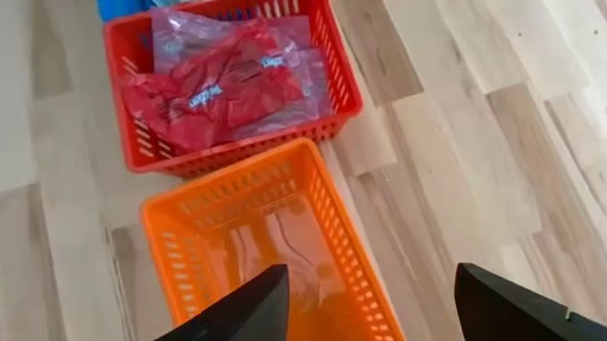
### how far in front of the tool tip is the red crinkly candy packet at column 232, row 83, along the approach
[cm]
Approx. 17.7 cm

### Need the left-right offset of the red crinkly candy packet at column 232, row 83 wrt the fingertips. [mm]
84 mm left

